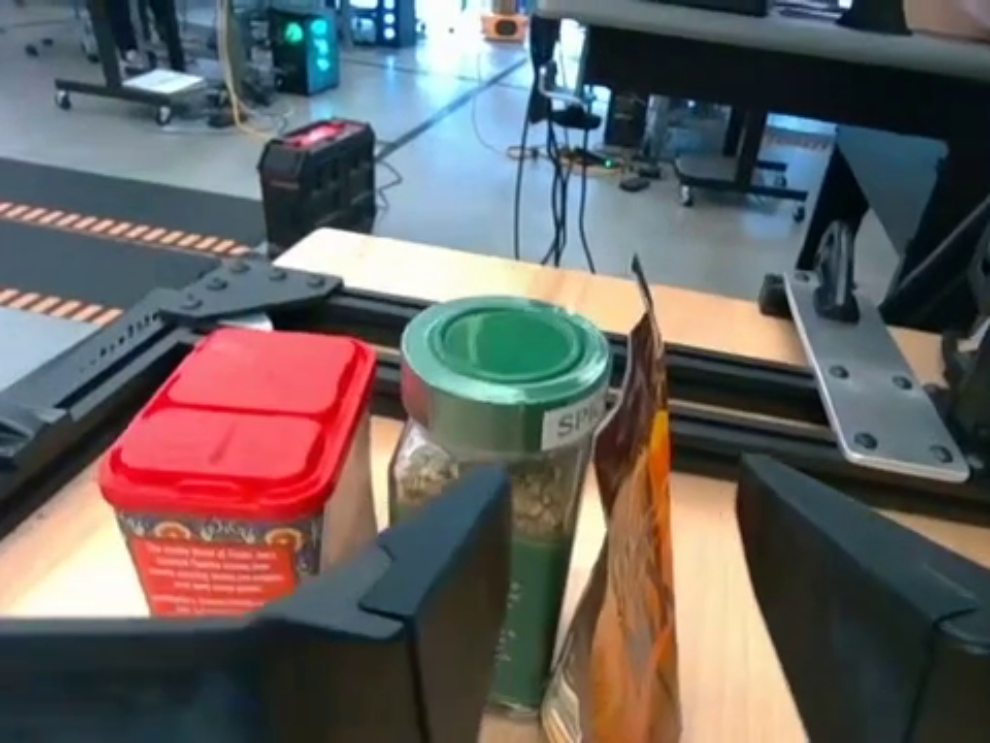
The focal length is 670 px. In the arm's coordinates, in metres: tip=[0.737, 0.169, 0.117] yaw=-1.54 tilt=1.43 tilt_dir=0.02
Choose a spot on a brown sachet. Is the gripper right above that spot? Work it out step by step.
Brown sachet: pixel (628, 702)
Going straight down, the gripper lands at: (604, 609)
Offset right in the picture ≈ 0.007 m
Offset up in the picture ≈ -0.003 m
Picture right, in the arm's axes = (cos(yaw), sin(yaw)) = (cos(-1.54), sin(-1.54)) = (0.031, -1.000)
Picture up, in the arm's axes = (-sin(yaw), cos(yaw)) = (1.000, 0.031)
Move = offset right · picture right + offset up · picture up = 0.007 · (0.031, -1.000) + (-0.003) · (1.000, 0.031) = (-0.003, -0.007) m
Goal = tip + move = (0.737, 0.169) + (-0.003, -0.007) = (0.734, 0.162) m
Distance to move = √((-0.003)² + (-0.007)²) = 0.008 m
Lined up (within 0.02 m)? 0.008 < 0.02, so yes
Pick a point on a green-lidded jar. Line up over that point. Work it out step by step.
Green-lidded jar: pixel (504, 358)
Going straight down, the gripper lands at: (604, 609)
Offset right in the picture ≈ -0.023 m
Offset up in the picture ≈ 0.037 m
Picture right, in the arm's axes = (cos(yaw), sin(yaw)) = (cos(-1.54), sin(-1.54)) = (0.031, -1.000)
Picture up, in the arm's axes = (-sin(yaw), cos(yaw)) = (1.000, 0.031)
Move = offset right · picture right + offset up · picture up = -0.023 · (0.031, -1.000) + 0.037 · (1.000, 0.031) = (0.036, 0.024) m
Goal = tip + move = (0.737, 0.169) + (0.036, 0.024) = (0.773, 0.193) m
Distance to move = √(0.036² + 0.024²) = 0.043 m
Lined up already (within 0.02 m)? 0.043 ≥ 0.02, so no
